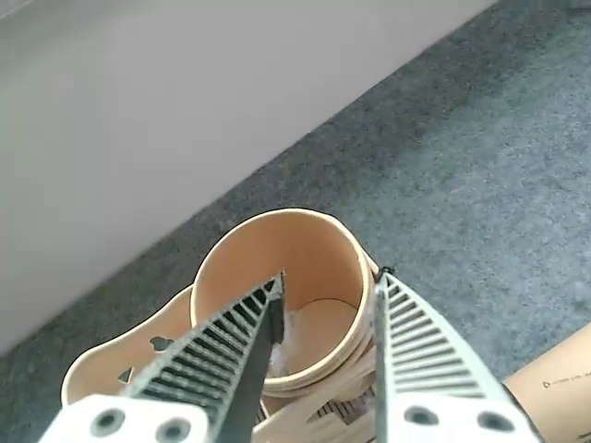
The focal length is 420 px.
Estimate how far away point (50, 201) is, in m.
0.351
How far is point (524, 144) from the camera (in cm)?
39.0
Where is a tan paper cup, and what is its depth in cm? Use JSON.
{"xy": [307, 244], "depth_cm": 19.6}
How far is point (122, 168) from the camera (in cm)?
37.1
